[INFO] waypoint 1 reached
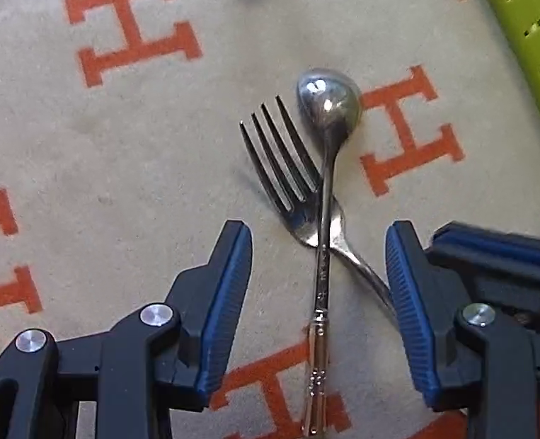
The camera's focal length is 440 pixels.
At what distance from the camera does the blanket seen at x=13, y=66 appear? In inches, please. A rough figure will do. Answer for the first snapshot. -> 6 inches
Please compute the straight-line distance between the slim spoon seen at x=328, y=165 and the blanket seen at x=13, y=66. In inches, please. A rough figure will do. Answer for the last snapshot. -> 5 inches
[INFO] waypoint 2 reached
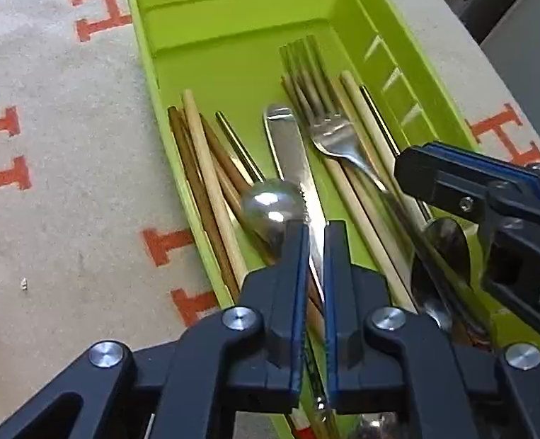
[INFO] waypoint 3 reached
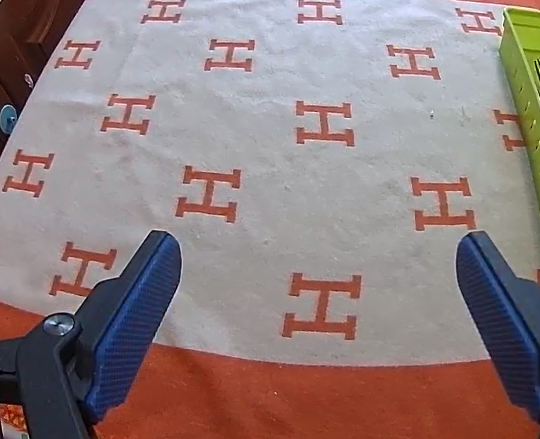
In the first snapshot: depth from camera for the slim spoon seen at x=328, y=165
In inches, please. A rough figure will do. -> 6 inches
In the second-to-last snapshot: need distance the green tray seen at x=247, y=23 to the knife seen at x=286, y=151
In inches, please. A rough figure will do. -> 3 inches
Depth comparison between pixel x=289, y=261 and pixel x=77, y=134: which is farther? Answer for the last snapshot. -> pixel x=77, y=134
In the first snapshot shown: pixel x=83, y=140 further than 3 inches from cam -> yes
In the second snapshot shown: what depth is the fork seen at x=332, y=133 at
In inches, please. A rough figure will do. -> 8 inches
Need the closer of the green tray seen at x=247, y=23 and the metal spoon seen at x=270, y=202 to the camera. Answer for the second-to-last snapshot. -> the metal spoon
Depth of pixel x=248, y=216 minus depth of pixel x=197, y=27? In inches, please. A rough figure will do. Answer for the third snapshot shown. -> -4 inches
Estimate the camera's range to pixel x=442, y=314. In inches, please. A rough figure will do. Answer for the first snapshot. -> 3 inches
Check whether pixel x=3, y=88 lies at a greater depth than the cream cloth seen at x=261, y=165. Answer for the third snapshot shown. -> yes
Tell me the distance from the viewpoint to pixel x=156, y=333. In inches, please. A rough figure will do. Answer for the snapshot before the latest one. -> 7 inches
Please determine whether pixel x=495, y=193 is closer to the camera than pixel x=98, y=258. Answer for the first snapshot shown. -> no
